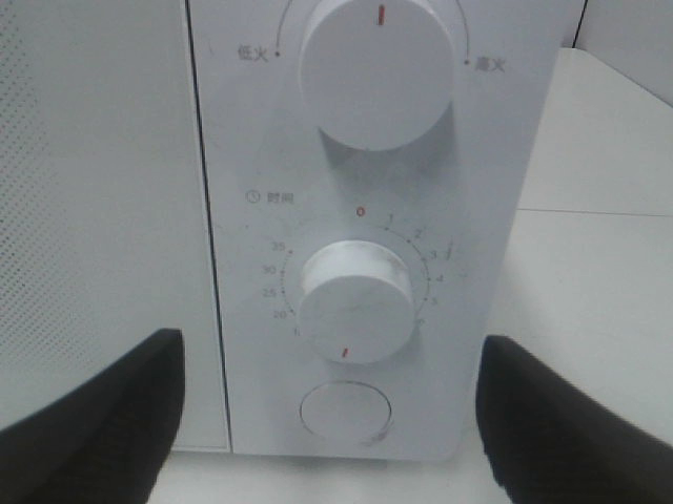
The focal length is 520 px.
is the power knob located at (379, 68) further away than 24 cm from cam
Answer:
nope
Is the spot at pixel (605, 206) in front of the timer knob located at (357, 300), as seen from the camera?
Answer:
nope
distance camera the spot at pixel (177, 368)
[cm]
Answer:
It's about 11.1 cm away.
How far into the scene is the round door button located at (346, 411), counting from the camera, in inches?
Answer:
Looks like 8.0 in.
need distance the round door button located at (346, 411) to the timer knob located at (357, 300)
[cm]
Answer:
It comes to 6.9 cm.
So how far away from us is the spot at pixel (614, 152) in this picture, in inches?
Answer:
Looks like 21.8 in.
